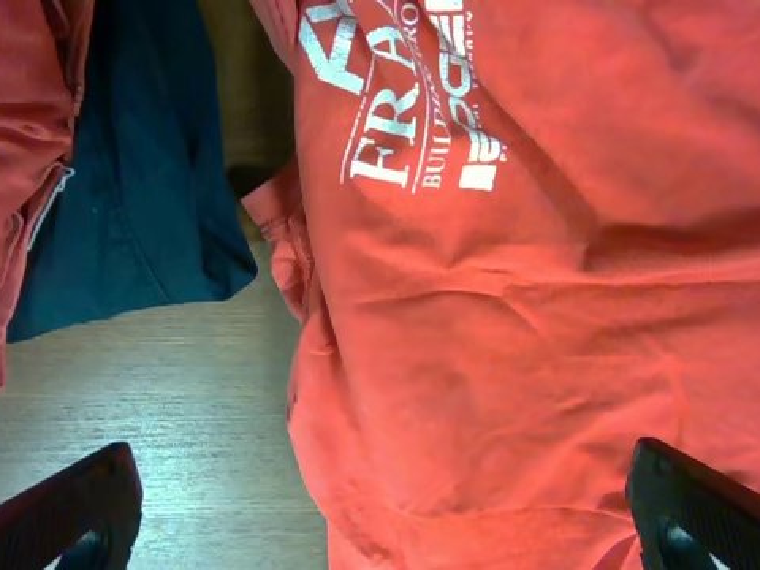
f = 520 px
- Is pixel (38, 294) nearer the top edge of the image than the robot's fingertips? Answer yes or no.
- Yes.
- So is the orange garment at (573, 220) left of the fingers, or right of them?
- The orange garment at (573, 220)? right.
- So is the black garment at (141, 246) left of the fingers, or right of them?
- The black garment at (141, 246)? left.
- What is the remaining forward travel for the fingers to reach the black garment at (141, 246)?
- 11.0 cm in the pointing direction.
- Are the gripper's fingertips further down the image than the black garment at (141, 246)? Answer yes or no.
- Yes.
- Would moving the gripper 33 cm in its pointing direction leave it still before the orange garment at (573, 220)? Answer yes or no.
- no
